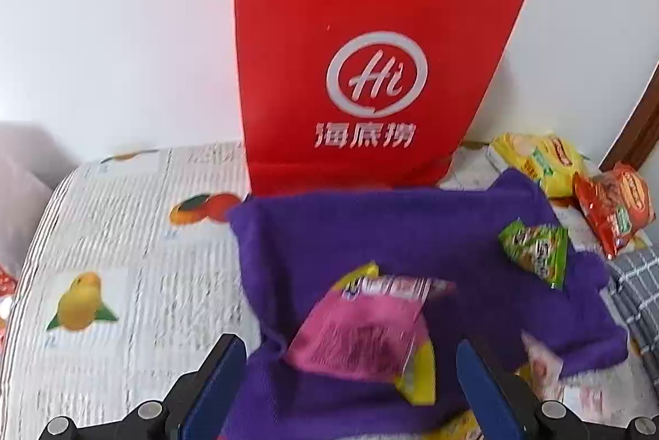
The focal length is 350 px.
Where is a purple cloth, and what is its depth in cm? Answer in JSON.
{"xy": [299, 242], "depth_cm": 32.1}
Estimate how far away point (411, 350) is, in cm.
22.2
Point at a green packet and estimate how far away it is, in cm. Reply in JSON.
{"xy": [538, 250], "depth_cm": 31.5}
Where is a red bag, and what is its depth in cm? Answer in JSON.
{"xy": [374, 37], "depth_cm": 22.7}
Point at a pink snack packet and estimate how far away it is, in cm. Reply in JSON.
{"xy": [364, 329], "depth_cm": 23.8}
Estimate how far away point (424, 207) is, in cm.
35.2
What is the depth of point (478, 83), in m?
0.280
